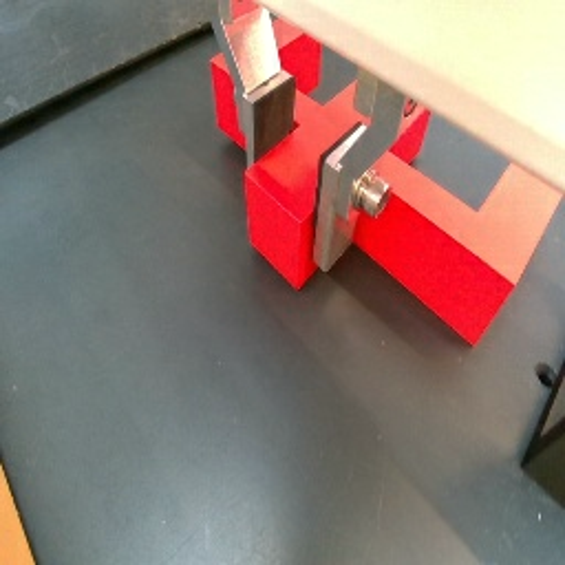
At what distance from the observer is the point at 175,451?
0.116 meters

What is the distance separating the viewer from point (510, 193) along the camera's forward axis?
0.144m

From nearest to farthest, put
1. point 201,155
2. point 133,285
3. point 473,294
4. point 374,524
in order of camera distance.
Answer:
point 374,524 < point 473,294 < point 133,285 < point 201,155

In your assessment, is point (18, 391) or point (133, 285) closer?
point (18, 391)

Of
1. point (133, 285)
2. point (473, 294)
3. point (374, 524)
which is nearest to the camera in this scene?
point (374, 524)

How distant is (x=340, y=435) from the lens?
0.384ft

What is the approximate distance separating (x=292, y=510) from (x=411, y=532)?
0.118ft

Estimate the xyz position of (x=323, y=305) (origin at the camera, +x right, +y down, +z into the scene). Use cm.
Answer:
(2.0, 0.6, 14.3)

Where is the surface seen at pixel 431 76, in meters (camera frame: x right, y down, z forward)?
(0.029, -0.029, 0.064)

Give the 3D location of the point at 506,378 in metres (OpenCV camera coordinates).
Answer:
(0.085, 0.026, 0.125)

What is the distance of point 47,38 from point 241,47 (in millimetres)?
155

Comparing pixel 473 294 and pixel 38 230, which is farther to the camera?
pixel 38 230

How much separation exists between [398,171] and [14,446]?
0.545 ft

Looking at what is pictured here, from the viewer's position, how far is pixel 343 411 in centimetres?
12.1

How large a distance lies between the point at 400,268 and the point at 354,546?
3.26 inches

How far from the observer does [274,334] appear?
137 millimetres

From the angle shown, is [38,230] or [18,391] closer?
[18,391]

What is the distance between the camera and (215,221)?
169mm

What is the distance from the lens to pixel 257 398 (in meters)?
0.125

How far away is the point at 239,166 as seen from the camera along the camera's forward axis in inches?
7.45

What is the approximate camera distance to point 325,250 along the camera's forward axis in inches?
5.55

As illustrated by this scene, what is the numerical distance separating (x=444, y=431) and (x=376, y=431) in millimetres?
23
